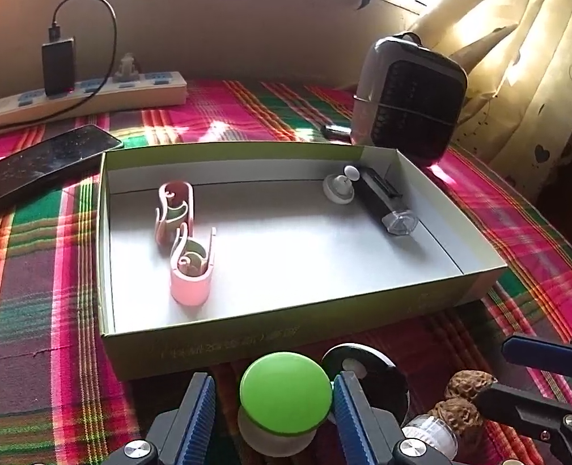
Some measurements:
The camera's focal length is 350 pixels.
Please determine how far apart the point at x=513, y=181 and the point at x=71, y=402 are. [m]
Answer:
about 1.066 m
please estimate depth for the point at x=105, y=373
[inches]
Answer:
about 5.2 in
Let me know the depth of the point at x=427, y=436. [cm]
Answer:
about 11.3 cm
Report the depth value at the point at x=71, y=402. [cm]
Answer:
about 11.6 cm
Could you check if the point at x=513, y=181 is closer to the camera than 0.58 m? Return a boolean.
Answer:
false
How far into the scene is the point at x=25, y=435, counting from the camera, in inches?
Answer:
about 3.8 in
